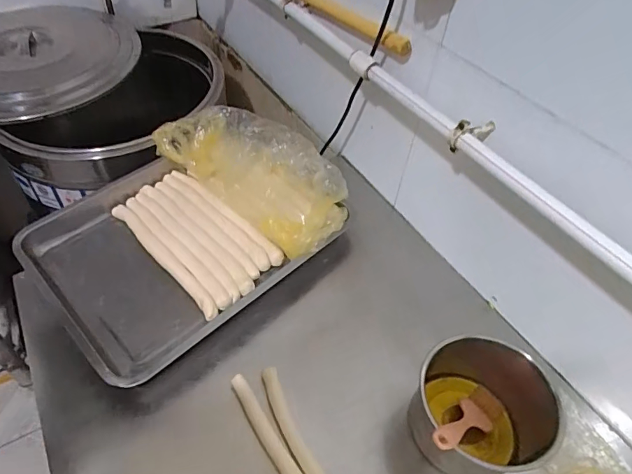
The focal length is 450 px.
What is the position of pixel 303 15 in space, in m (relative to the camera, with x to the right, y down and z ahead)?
(-0.022, -0.355, 0.722)

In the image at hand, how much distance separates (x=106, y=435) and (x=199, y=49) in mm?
871

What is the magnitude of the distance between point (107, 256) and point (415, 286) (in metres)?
0.497

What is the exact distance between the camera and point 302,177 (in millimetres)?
691

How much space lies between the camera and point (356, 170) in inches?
33.74

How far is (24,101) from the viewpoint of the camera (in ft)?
2.705

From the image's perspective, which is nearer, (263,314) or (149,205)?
(263,314)

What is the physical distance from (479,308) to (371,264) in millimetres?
169

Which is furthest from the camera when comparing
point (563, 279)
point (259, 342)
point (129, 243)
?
point (129, 243)

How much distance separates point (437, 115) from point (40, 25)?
3.053ft

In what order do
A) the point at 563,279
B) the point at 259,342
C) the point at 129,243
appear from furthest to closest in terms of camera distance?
1. the point at 129,243
2. the point at 259,342
3. the point at 563,279

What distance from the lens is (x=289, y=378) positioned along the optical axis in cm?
63.9

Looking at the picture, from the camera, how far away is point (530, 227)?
1.863 feet

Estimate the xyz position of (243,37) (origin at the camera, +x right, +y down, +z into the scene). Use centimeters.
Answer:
(-17.4, -47.8, 106.1)

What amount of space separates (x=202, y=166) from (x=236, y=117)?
101 mm

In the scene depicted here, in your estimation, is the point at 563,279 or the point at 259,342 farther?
the point at 259,342

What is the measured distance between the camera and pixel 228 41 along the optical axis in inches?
46.92

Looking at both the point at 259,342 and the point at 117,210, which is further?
the point at 117,210

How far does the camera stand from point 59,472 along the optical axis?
1.585 feet

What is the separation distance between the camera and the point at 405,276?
740 millimetres

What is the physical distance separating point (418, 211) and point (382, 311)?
0.575 ft

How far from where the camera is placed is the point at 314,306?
27.81 inches

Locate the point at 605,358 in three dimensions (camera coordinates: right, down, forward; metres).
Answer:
(0.323, 0.137, 0.553)
